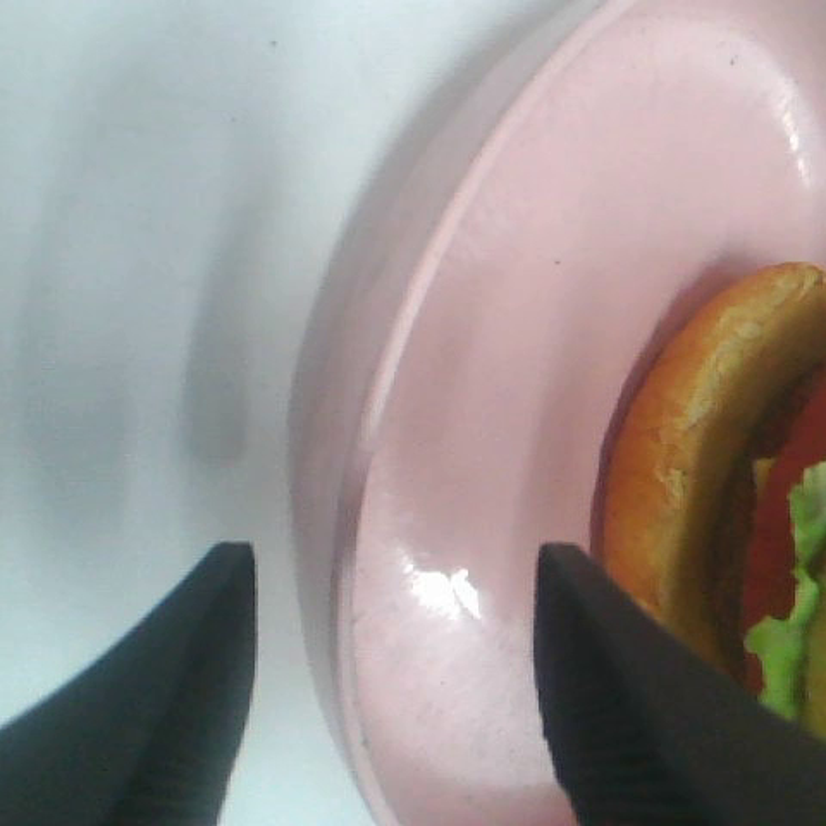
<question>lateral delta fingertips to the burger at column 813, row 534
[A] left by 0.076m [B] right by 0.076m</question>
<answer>B</answer>
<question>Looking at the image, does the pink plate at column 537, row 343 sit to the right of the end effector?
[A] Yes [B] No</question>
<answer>A</answer>
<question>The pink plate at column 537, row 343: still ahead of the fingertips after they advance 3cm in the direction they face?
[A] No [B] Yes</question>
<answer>B</answer>
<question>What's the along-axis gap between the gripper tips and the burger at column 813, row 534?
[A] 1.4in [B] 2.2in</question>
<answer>A</answer>
